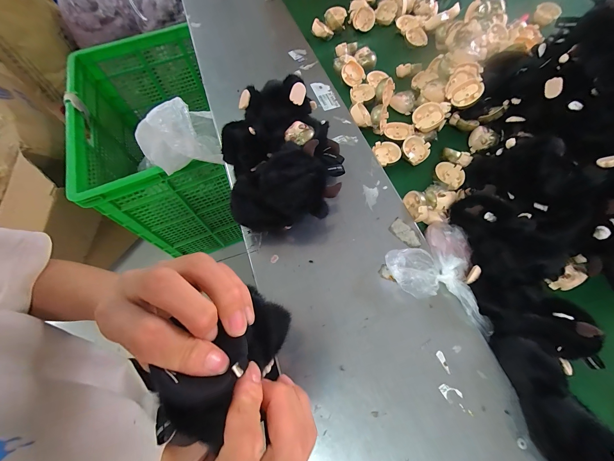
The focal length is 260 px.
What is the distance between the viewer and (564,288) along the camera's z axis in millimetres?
340

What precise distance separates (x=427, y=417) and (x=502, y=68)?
0.543m

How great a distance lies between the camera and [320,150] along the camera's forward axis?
35.6cm

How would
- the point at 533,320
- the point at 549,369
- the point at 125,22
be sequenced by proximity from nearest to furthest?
the point at 549,369
the point at 533,320
the point at 125,22

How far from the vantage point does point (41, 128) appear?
30.33 inches

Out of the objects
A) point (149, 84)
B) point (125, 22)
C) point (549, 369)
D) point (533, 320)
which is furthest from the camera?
point (125, 22)

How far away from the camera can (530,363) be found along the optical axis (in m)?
0.270

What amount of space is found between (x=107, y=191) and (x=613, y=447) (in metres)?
0.908

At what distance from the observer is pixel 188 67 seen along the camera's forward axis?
100.6 centimetres

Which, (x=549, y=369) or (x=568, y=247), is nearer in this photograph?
(x=549, y=369)

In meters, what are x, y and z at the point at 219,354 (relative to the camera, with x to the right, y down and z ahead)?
(-0.051, 0.072, 0.151)

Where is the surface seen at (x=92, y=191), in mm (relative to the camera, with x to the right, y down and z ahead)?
(-520, -94, 630)

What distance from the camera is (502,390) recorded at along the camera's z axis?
0.927 ft

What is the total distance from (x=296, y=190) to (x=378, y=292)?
0.548ft

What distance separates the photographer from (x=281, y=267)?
1.158 ft

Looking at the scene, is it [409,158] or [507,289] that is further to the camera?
[409,158]

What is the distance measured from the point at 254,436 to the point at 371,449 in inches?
7.79

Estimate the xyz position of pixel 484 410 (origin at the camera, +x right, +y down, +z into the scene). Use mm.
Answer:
(188, 190, 275)

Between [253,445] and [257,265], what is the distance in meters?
0.235

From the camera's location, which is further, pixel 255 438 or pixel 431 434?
pixel 431 434

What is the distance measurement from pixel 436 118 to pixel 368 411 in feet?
1.463

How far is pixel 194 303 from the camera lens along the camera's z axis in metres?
0.140

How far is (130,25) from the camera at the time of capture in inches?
44.87
